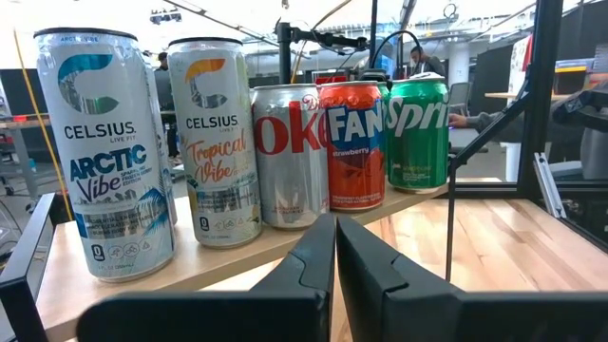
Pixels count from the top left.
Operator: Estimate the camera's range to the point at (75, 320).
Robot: 17.2cm.
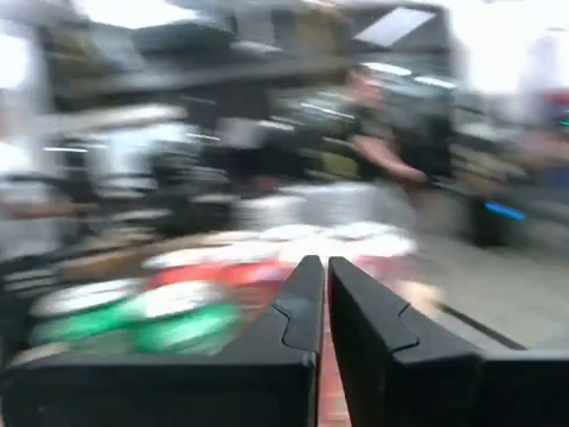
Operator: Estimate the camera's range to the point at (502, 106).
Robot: 297.6cm.
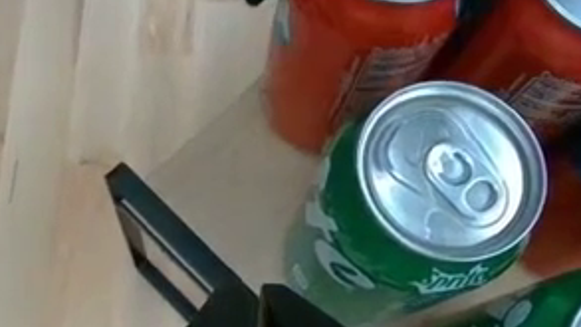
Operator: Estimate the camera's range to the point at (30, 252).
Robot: 42.5cm.
